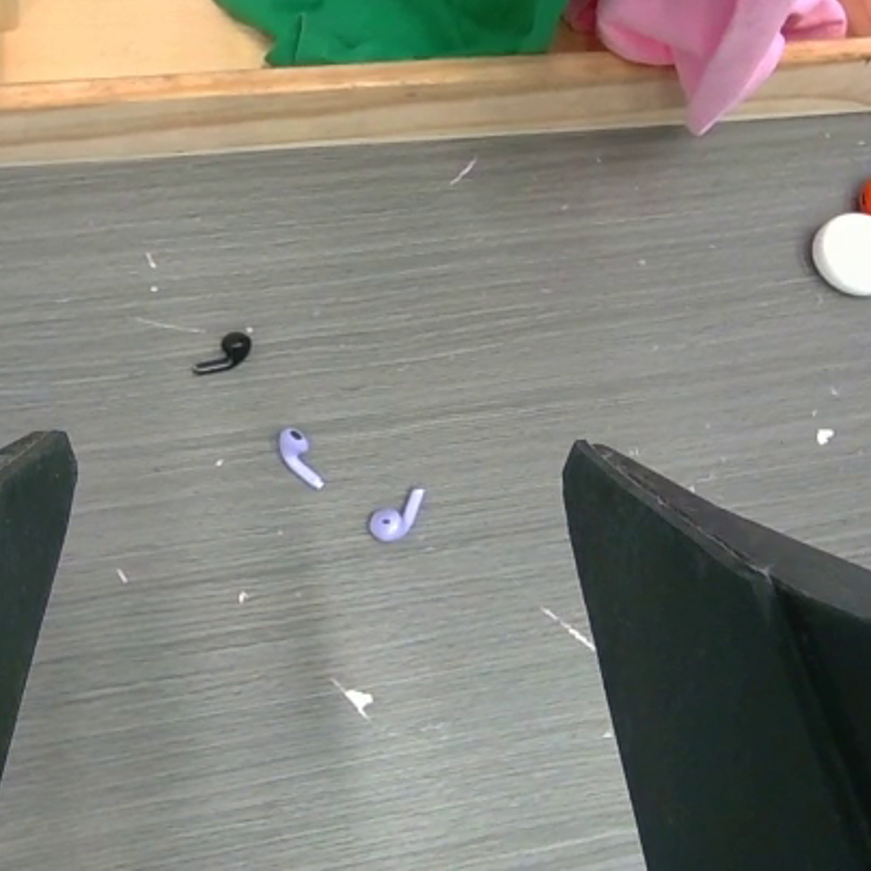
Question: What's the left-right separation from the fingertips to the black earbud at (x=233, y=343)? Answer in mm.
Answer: left 47 mm

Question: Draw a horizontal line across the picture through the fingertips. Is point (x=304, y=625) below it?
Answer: yes

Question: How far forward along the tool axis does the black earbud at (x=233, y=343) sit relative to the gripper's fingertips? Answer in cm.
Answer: about 19.7 cm

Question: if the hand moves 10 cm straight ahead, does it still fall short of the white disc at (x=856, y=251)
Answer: yes

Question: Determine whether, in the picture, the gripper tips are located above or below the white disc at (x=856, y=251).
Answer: below

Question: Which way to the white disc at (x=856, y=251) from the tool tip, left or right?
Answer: right

